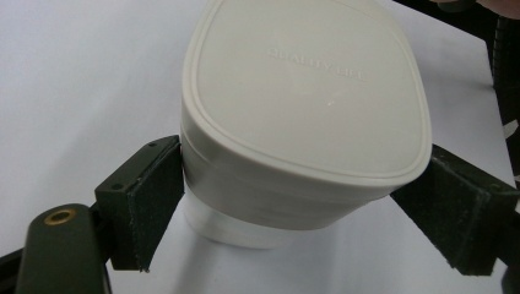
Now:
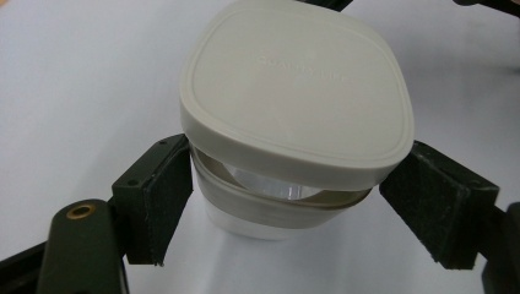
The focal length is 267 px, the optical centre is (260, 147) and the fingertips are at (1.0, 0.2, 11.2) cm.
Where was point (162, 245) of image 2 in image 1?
[148, 246]
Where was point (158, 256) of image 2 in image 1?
[143, 257]
